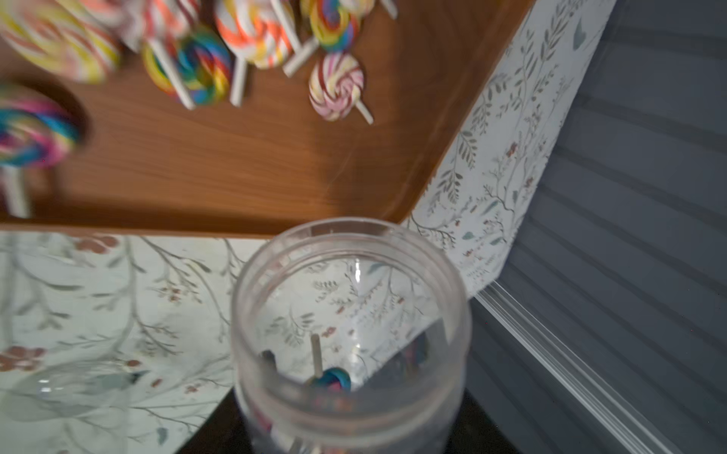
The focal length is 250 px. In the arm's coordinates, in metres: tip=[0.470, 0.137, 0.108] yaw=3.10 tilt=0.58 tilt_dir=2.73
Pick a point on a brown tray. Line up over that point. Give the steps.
Brown tray: at (251, 171)
Spot straight below the gripper: (344, 351)
Offset right in the picture ≈ -0.007 m
Offset up in the picture ≈ 0.039 m
Picture right, in the arm's axes = (cos(yaw), sin(yaw)) = (cos(3.10), sin(3.10)) = (-0.999, 0.042)
Picture up, in the arm's axes = (-sin(yaw), cos(yaw)) = (-0.042, -0.999)
Move = offset right · picture right + offset up · picture up = -0.007 · (-0.999, 0.042) + 0.039 · (-0.042, -0.999) = (0.005, -0.039) m
New position = tip + move = (0.470, 0.137) + (0.005, -0.039) = (0.475, 0.098) m
Distance to move = √(0.005² + (-0.039)²) = 0.039 m
Lined up already (within 0.02 m)? 0.039 ≥ 0.02, so no
